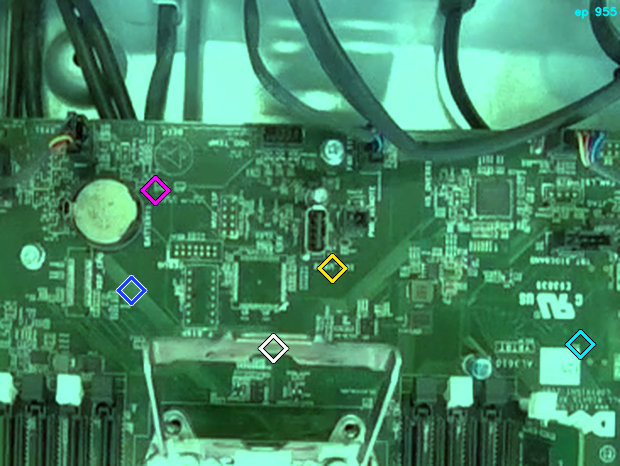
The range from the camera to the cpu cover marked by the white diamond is 8.1 inches.
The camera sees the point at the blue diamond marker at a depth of 8.2 inches.
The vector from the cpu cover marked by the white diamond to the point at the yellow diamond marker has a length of 1.2 inches.
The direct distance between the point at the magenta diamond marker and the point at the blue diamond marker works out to 1.3 inches.
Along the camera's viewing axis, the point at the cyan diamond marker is 8.6 inches out.
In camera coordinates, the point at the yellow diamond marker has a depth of 8.4 inches.
